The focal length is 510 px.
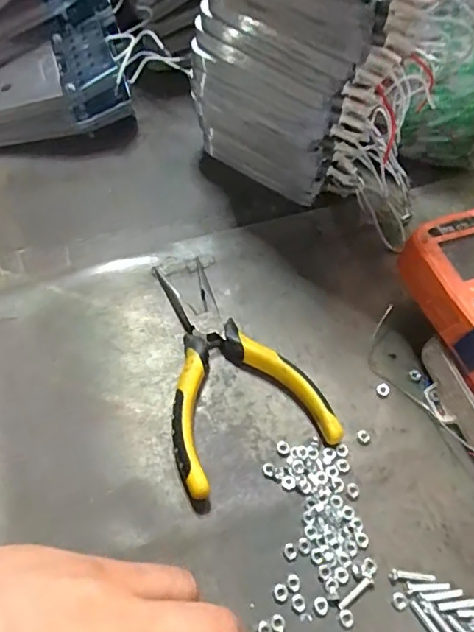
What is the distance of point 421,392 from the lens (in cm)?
31.0

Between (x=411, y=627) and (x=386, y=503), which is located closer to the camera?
(x=411, y=627)

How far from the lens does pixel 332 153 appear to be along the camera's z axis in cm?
35.5

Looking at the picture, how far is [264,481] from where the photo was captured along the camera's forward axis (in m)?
0.279

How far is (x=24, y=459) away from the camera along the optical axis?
0.277 meters

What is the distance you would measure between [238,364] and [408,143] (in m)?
0.229

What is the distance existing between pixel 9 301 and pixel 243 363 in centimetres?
15.5

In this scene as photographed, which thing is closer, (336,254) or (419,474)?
(419,474)

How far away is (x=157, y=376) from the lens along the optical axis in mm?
305

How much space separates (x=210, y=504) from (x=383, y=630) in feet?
0.336

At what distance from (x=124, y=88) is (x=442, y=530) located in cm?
36.9

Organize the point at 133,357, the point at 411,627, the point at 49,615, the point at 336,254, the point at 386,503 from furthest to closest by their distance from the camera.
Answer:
the point at 336,254
the point at 133,357
the point at 386,503
the point at 411,627
the point at 49,615

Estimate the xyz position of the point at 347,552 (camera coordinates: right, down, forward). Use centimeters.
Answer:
(5.7, 12.2, 26.1)

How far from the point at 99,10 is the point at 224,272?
9.37 inches

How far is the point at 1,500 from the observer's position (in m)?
0.264

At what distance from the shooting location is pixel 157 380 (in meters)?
0.304

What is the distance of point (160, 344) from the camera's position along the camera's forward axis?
12.51 inches

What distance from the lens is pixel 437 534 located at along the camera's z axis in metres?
0.271

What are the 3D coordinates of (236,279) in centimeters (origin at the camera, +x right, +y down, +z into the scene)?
(0.0, -2.5, 34.7)

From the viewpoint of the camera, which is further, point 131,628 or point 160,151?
point 160,151

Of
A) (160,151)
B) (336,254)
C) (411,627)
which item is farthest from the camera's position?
(160,151)

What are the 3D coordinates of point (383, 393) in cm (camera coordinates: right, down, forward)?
(8.8, 4.7, 30.6)

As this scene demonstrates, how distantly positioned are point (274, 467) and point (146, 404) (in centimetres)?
8.2
